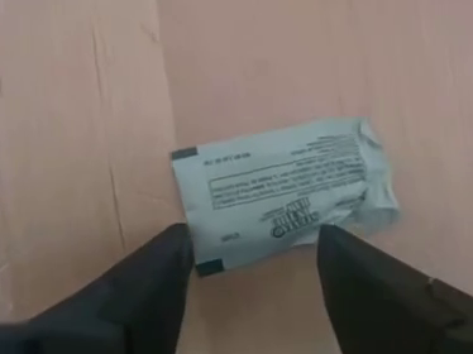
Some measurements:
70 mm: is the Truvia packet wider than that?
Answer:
no
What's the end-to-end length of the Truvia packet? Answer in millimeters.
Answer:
56 mm
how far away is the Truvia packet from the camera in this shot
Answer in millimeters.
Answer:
109 mm
